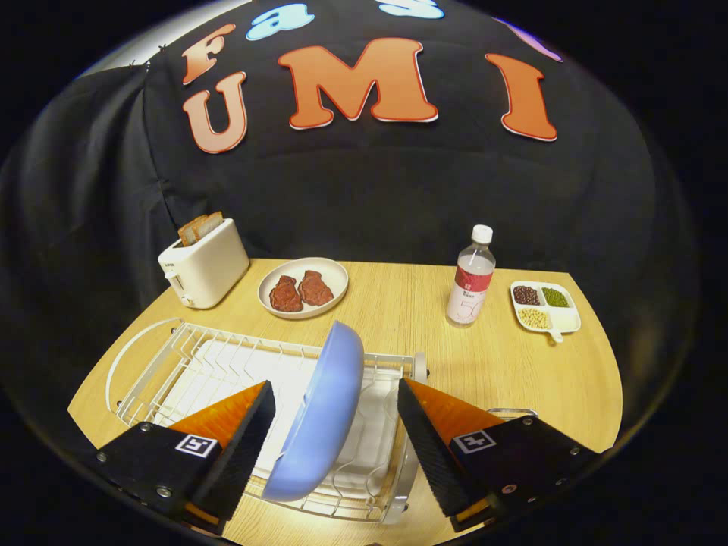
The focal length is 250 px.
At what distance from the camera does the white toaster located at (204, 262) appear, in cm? 42.6
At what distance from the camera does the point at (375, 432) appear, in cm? 23.1
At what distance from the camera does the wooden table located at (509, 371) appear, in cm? 29.0
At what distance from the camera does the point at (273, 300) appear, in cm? 45.7
